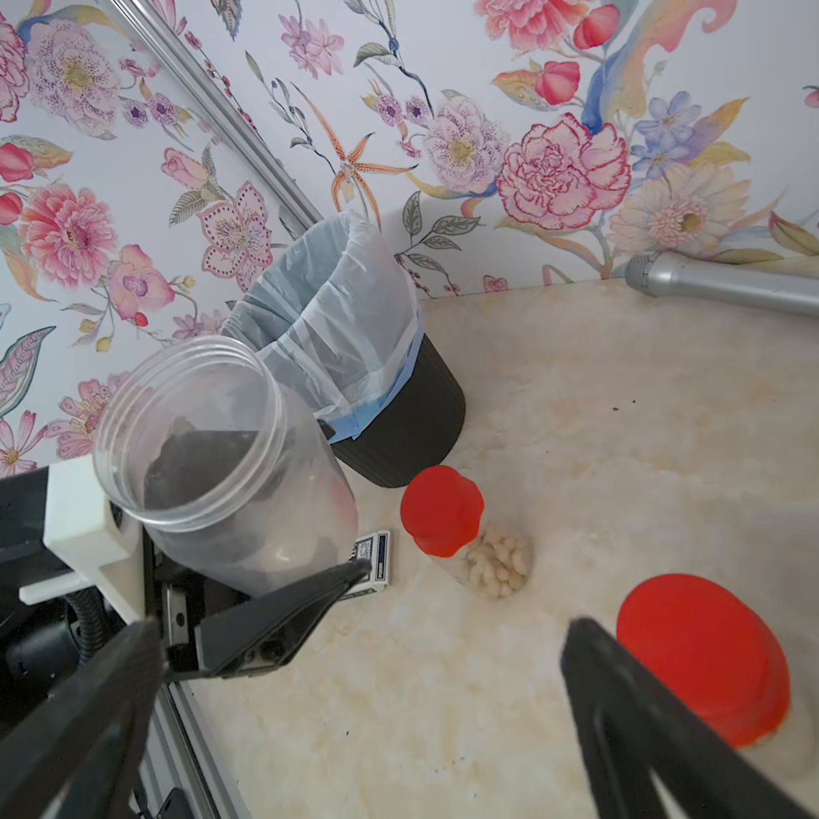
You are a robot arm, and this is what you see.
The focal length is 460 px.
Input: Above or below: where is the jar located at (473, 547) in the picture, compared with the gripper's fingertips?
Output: above
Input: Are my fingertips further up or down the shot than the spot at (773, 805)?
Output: up
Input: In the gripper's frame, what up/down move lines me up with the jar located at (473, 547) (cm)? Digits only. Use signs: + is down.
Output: 19.4
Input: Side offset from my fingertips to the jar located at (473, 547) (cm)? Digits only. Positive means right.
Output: 9.3
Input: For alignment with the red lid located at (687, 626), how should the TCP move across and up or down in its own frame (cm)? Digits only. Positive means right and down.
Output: 16.3, 11.3
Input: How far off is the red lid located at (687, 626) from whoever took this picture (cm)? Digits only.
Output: 23.0
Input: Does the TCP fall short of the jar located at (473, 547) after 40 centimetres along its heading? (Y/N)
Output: N
